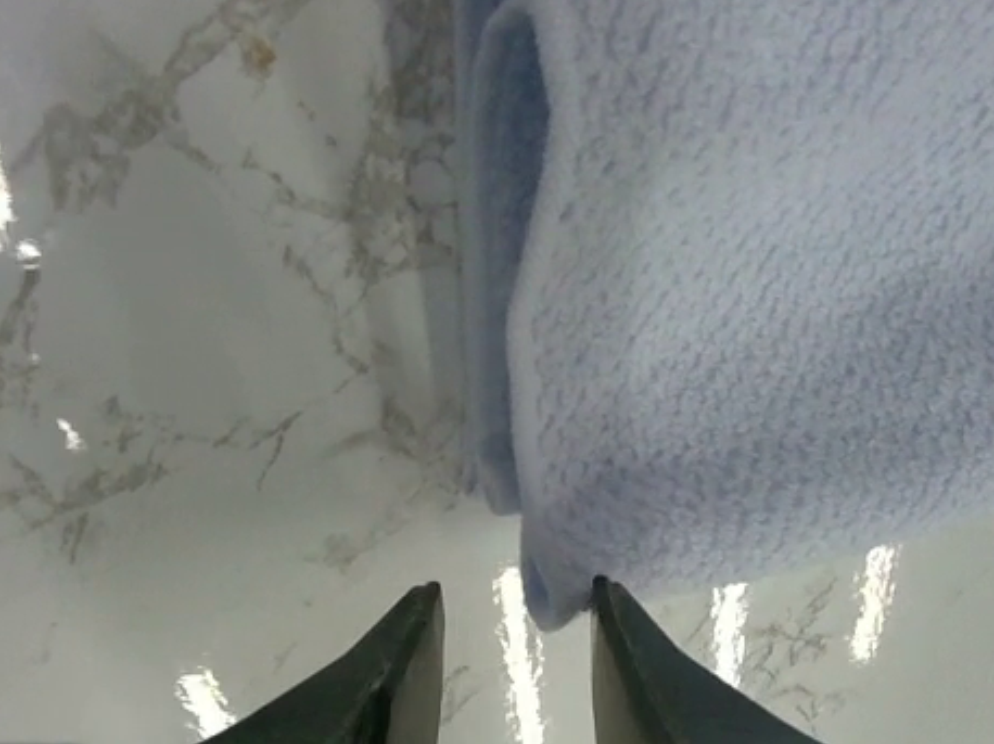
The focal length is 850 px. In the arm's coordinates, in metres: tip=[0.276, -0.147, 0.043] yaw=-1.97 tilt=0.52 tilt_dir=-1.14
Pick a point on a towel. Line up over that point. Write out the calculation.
Towel: pixel (836, 248)
Going straight down, the gripper lands at: (453, 509)
Error right in the picture ~ 0.067 m
Error up in the picture ~ 0.053 m
Picture right, in the arm's axes = (cos(yaw), sin(yaw)) = (cos(-1.97), sin(-1.97)) = (-0.389, -0.921)
Picture up, in the arm's axes = (-sin(yaw), cos(yaw)) = (0.921, -0.389)
Move = error right * picture right + error up * picture up = 0.067 * (-0.389, -0.921) + 0.053 * (0.921, -0.389) = (0.023, -0.082) m
New position = tip + move = (0.276, -0.147) + (0.023, -0.082) = (0.299, -0.229) m
Distance to move = sqrt(0.023**2 + (-0.082)**2) = 0.085 m
Lined up before moving (within 0.02 m)? 0.085 >= 0.02, so no
